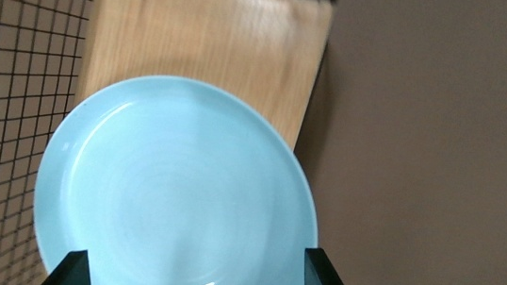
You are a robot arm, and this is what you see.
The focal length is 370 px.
How far am I from the plate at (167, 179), measured at the fingertips, in centimetres? Reply in plain English.
Answer:
I'd put it at 7.9 cm.
